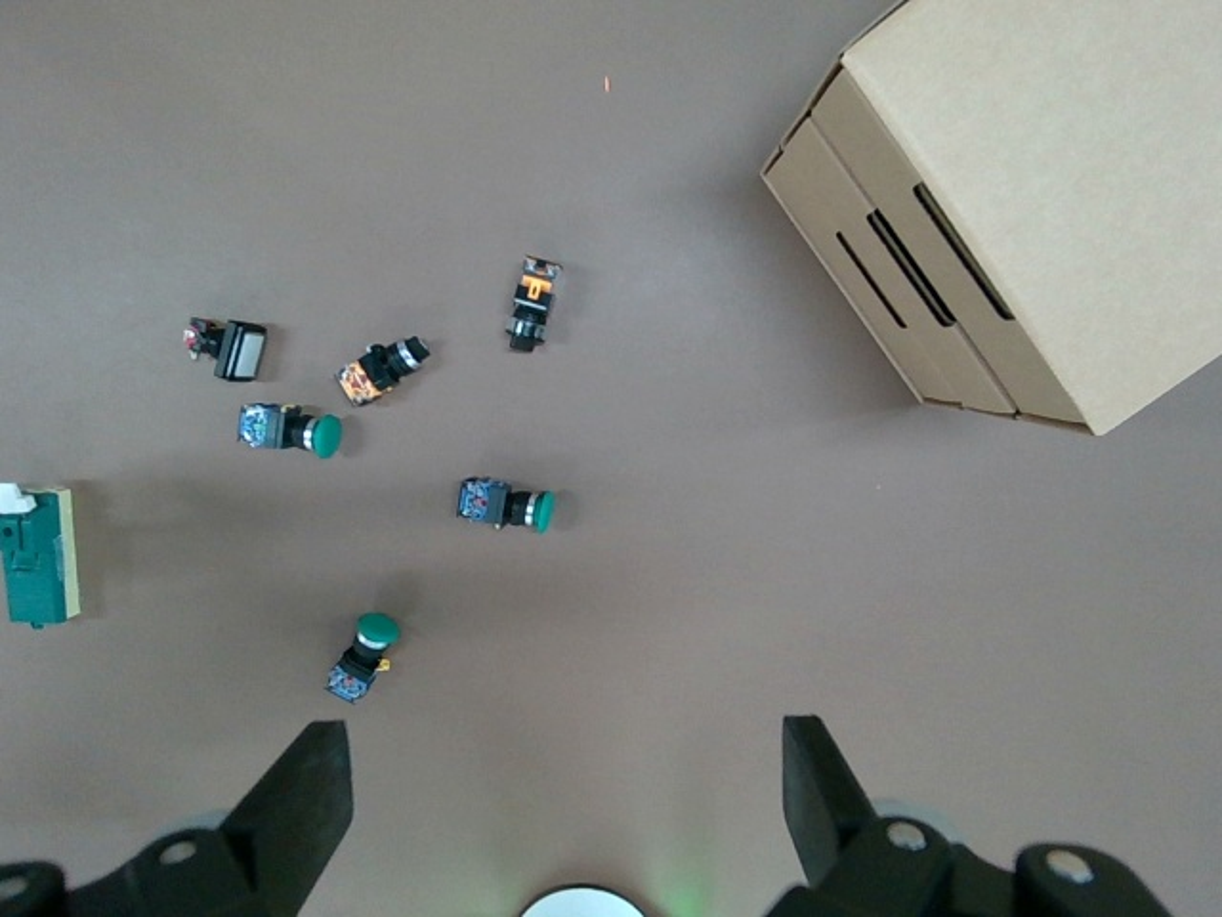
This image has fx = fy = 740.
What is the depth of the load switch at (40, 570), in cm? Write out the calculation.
True span ~ 12.7 cm
Opposite edges: (33, 489), (45, 628)
Span in pixels = sqrt((45 - 33)**2 + (628 - 489)**2) = 140 px
Depth = focal length * true span / span in pixels = 740 * 12.7 / 140 = 67.1 cm
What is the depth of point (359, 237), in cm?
63.3
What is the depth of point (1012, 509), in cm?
65.5
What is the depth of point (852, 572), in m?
0.667
